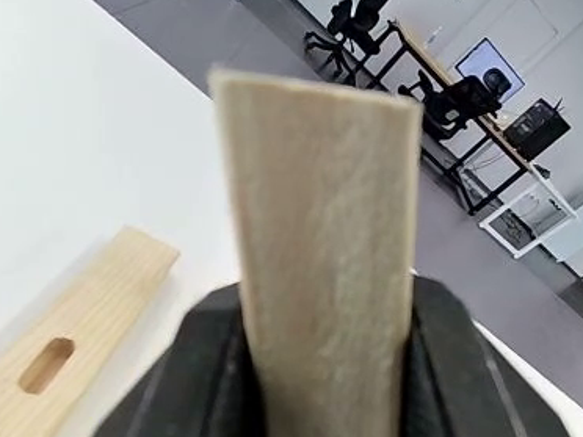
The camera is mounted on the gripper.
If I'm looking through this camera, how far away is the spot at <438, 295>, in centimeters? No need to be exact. 7 centimeters
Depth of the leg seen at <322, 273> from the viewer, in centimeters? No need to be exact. 6 centimeters
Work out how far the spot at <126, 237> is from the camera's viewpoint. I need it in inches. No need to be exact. 12 inches
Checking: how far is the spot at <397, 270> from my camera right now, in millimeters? 62 millimeters
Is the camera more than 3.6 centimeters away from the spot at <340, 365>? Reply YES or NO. YES
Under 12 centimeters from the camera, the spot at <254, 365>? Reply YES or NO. YES
